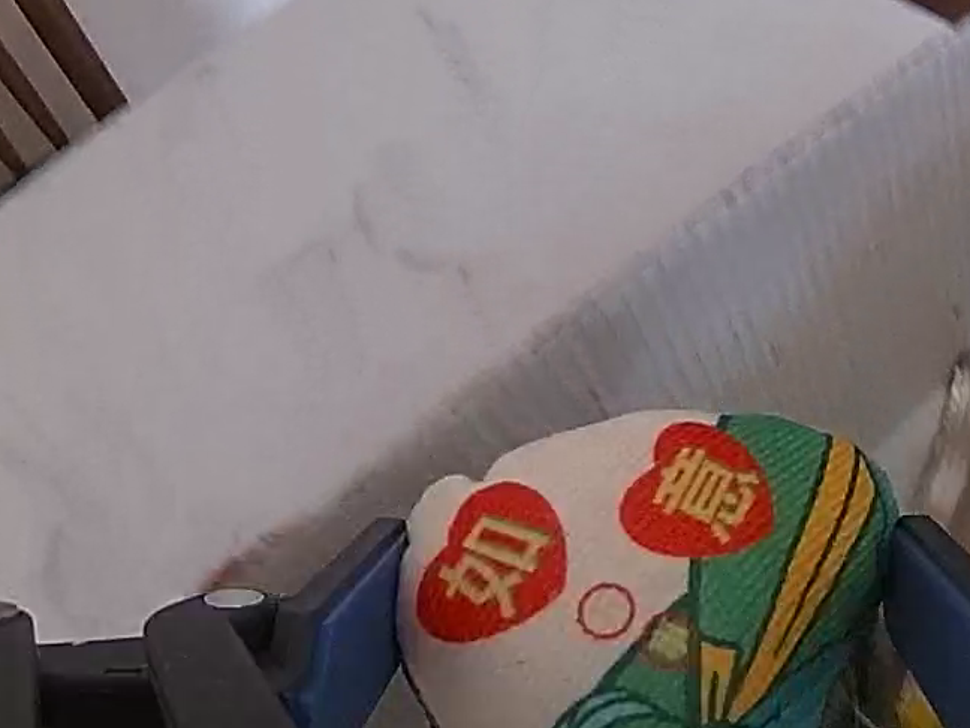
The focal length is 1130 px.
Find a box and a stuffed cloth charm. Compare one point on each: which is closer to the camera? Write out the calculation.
Box: pixel (815, 235), depth ≈ 22.1 cm
Stuffed cloth charm: pixel (665, 625), depth ≈ 12.4 cm
Comparison: 12.4 < 22.1
Answer: stuffed cloth charm
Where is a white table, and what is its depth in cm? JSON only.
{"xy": [96, 355], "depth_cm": 37.5}
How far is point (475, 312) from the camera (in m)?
0.347
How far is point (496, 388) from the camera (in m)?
0.191
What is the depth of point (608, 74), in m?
0.401
